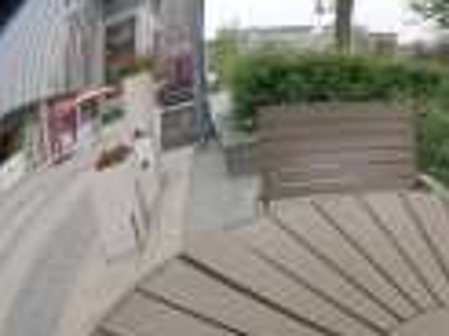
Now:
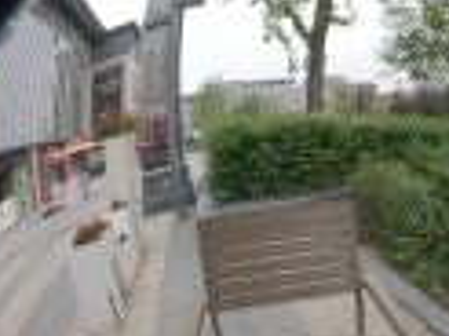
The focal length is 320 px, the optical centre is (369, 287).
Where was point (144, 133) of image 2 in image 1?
[165, 71]
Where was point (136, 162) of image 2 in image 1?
[155, 102]
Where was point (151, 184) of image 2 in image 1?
[170, 120]
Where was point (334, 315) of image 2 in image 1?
hidden
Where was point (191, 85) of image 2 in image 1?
[215, 25]
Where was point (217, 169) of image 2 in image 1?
[245, 99]
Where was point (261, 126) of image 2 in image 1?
[291, 58]
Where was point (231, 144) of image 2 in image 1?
[261, 74]
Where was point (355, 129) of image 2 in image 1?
[385, 67]
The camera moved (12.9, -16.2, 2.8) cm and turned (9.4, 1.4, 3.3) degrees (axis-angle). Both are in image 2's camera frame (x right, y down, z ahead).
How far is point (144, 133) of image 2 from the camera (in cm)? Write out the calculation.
In image 1: (165, 71)
Lens distortion: too large to triangulate
Depth by eye ~ 368.2 cm
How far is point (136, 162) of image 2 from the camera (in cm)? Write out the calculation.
In image 1: (155, 102)
Lens distortion: too large to triangulate
Depth by eye ~ 384.6 cm
